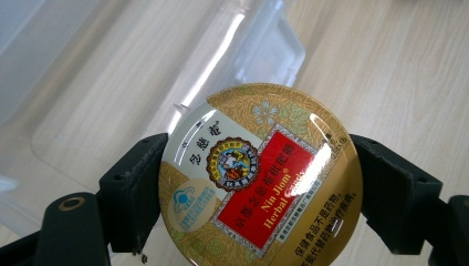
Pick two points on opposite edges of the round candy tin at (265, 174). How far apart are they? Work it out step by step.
Physical size: about 6.6 cm
Opposite edges: (159, 174), (360, 174)
Apparent size = 360 - 159 = 201 px
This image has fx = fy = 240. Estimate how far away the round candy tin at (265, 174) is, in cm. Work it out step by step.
Depth = focal length * physical size / apparent size = 240 * 6.6 / 201 = 7.9 cm
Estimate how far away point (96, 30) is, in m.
0.270
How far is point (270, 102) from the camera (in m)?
0.080
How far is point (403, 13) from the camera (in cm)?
25.9
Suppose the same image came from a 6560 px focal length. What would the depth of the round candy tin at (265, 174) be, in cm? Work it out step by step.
Depth = focal length * physical size / apparent size = 6560 * 6.6 / 201 = 215.4 cm
